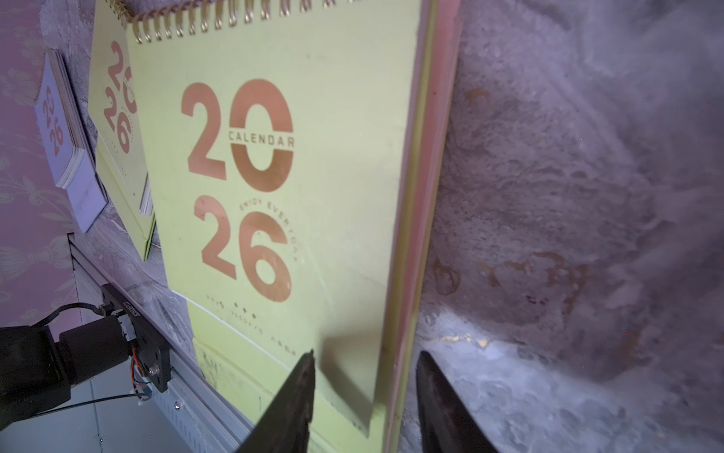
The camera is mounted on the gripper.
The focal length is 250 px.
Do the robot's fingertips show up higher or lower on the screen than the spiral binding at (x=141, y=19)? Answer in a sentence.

The robot's fingertips are lower in the 2D image.

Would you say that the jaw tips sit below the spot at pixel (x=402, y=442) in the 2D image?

No.

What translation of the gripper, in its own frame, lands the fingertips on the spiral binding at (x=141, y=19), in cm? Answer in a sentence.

The arm brings its fingertips to the spiral binding at (x=141, y=19) by translating the gripper 10.3 cm left, 11.3 cm up and 8.0 cm forward.

